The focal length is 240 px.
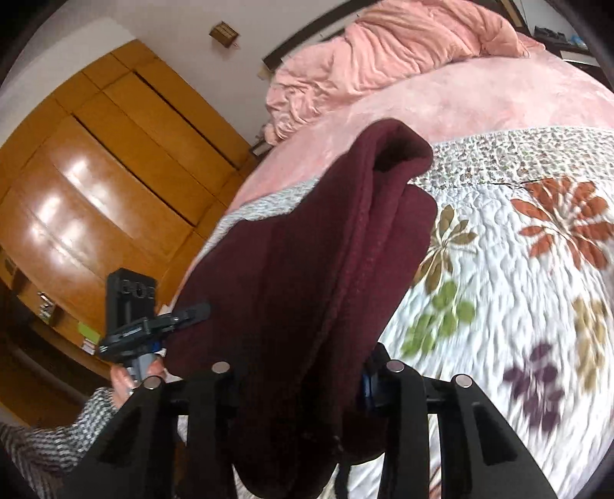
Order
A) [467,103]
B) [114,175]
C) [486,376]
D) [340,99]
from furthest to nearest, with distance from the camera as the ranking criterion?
[114,175]
[340,99]
[467,103]
[486,376]

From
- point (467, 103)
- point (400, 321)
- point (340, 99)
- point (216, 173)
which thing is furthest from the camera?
point (216, 173)

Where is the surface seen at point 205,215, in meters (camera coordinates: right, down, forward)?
(-0.927, -0.423, 1.965)

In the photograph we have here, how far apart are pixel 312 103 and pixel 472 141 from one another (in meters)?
0.927

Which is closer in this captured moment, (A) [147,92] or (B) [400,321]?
(B) [400,321]

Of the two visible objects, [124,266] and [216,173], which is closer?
[124,266]

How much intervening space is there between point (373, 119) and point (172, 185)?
5.788 feet

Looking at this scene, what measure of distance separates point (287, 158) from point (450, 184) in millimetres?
754

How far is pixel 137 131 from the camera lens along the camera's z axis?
55.81 inches

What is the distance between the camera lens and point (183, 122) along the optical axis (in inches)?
69.04

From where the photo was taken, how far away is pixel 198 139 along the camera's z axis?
189.0 centimetres

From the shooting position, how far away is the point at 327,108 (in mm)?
981

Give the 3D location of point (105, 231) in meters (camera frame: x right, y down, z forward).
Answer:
(-1.549, -0.232, 1.303)

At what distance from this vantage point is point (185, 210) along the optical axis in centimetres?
181.8

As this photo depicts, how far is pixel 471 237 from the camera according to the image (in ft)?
0.785

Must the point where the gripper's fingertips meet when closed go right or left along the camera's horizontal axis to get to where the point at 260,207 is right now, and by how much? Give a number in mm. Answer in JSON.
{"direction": "left", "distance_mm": 151}

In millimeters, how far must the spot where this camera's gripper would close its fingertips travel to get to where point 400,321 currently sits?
161

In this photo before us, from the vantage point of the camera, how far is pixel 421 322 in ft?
0.756

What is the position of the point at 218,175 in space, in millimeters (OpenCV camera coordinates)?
(-866, -836, 2062)

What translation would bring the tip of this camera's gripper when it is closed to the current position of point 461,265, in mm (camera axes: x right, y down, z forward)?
(178, -32, 102)

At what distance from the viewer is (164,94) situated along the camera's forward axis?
155.4 centimetres

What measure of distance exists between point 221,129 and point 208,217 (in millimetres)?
989

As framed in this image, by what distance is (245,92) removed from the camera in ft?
5.764

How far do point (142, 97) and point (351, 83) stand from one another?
198.0 centimetres

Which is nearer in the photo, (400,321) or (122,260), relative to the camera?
(400,321)

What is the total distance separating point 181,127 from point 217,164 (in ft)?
1.792

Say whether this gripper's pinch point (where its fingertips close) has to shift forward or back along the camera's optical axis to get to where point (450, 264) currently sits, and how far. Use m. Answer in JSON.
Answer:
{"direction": "forward", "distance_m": 0.113}
